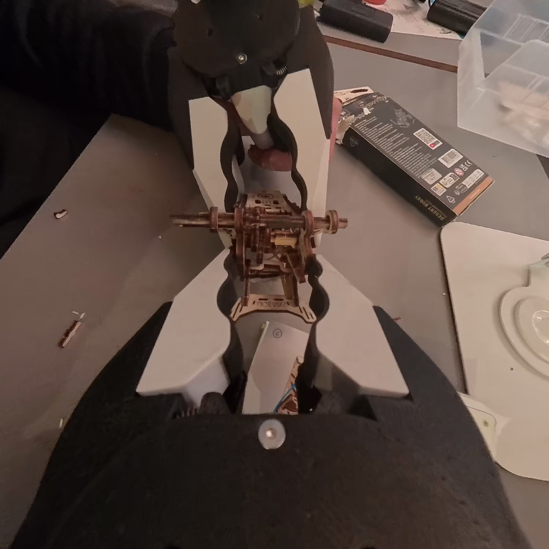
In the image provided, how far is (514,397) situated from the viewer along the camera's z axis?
0.187 m

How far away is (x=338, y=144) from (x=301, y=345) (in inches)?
10.32

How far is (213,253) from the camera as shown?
212 millimetres

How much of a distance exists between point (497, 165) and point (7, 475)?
567mm

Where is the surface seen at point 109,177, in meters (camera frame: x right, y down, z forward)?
(-0.166, -0.098, 0.232)

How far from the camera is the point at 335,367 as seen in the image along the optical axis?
0.221ft

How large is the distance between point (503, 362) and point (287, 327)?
0.194 m

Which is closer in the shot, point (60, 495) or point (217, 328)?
point (60, 495)

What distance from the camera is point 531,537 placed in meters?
0.153

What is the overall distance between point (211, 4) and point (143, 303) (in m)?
0.199

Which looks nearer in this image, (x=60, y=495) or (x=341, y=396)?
(x=60, y=495)

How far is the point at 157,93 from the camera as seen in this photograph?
0.235m

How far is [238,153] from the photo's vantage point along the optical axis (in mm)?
192

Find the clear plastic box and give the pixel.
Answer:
(505,74)

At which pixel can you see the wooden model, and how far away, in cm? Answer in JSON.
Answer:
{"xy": [267, 237], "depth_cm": 12.6}

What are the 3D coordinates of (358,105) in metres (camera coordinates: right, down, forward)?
(0.105, -0.211, 0.288)

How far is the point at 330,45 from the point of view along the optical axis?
40.1cm

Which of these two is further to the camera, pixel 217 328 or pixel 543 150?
pixel 543 150

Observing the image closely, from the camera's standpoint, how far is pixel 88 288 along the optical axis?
7.27 inches
